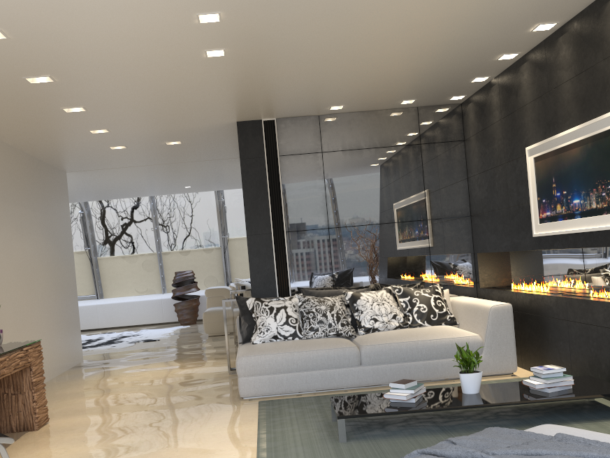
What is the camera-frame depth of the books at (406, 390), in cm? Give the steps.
Edge pixels: (384, 393), (422, 393)
Physical size parallel to the image plane ≈ 26.9 cm
Size in pixels = 422 - 384 = 38 px
Focal length ≈ 620 px
Distance = focal length × physical size / size in pixels = 620 × 26.9 / 38 = 438.9 cm
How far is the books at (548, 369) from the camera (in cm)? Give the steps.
Edge pixels: (530, 370), (565, 368)
Physical size parallel to the image plane ≈ 25.3 cm
Size in pixels = √((565 - 530)² + (370 - 368)²) = 35 px
Distance = focal length × physical size / size in pixels = 620 × 25.3 / 35 = 448.2 cm
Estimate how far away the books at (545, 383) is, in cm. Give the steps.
Edge pixels: (522, 383), (574, 380)
Physical size parallel to the image plane ≈ 36.6 cm
Size in pixels = √((574 - 522)² + (383 - 380)²) = 52 px
Distance = focal length × physical size / size in pixels = 620 × 36.6 / 52 = 436.4 cm
